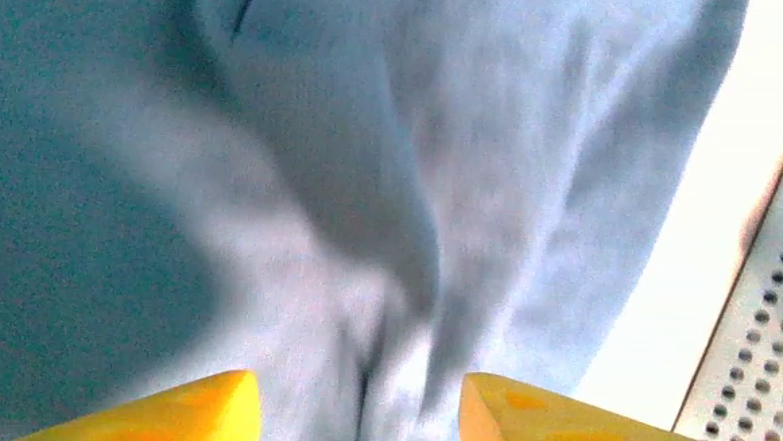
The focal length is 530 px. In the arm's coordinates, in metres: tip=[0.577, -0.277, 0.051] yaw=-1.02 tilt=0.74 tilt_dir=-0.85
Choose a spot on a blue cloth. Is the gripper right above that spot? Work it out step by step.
Blue cloth: pixel (347, 142)
Going straight down, the gripper lands at: (266, 325)
Error right in the image ≈ 0.021 m
Error up in the image ≈ 0.039 m
Image right, in the arm's axes = (cos(yaw), sin(yaw)) = (cos(-1.02), sin(-1.02)) = (0.523, -0.852)
Image up, in the arm's axes = (-sin(yaw), cos(yaw)) = (0.852, 0.523)
Move = error right × image right + error up × image up = 0.021 × (0.523, -0.852) + 0.039 × (0.852, 0.523) = (0.044, 0.003) m
Target = tip + move = (0.577, -0.277) + (0.044, 0.003) = (0.621, -0.274) m
Distance to move = √(0.044² + 0.003²) = 0.044 m
Lined up (within 0.02 m)? 0.044 ≥ 0.02, so no
